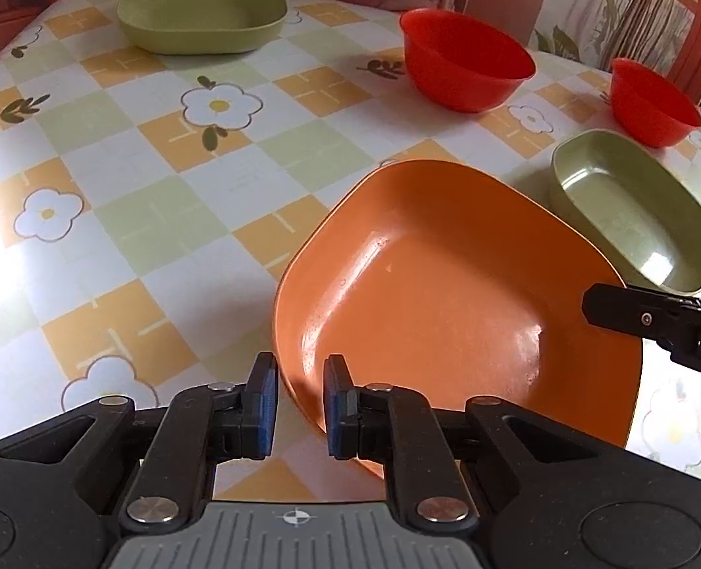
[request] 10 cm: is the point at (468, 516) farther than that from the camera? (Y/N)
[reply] N.
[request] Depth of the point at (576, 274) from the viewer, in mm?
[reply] About 207 mm.
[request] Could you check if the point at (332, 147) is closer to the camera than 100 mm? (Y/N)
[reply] N.
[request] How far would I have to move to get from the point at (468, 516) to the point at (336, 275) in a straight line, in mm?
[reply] About 138 mm.
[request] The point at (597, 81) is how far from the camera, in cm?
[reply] About 49.9 cm.
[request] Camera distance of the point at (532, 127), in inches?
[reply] About 15.4 in.
